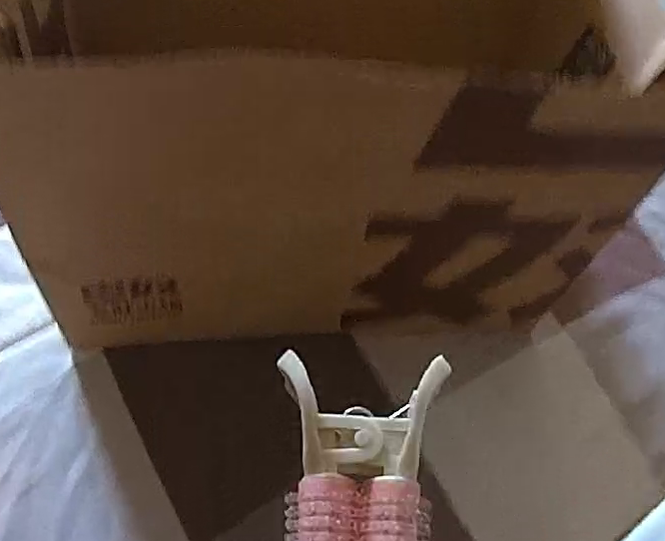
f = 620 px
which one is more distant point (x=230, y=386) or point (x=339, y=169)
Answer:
point (x=230, y=386)
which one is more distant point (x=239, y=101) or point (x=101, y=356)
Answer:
point (x=101, y=356)
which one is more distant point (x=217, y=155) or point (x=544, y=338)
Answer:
point (x=544, y=338)
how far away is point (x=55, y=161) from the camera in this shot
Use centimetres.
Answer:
approx. 16 centimetres
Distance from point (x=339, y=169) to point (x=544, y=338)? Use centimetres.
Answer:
approx. 17 centimetres
